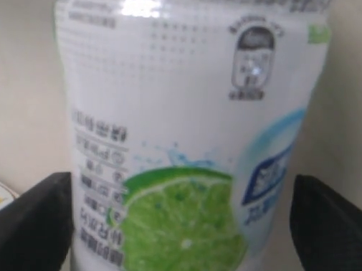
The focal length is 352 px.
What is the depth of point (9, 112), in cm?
16.2
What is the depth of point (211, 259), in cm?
8.1
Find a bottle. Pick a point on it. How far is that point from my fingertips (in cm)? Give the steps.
Where the fingertips would meet: at (188, 198), depth ≈ 12.0 cm
Bottle: at (192, 129), depth ≈ 6.9 cm
Forward = object depth - fingertip depth = 6.9 - 12.0 = -5.1 cm
Right of the fingertips ≈ 0.0 cm
Down from the fingertips ≈ -2.7 cm
Distance = √(forward² + right² + down²) = √((-5.1)² + 0.0² + (-2.7)²) = 5.8 cm
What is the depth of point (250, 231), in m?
0.083
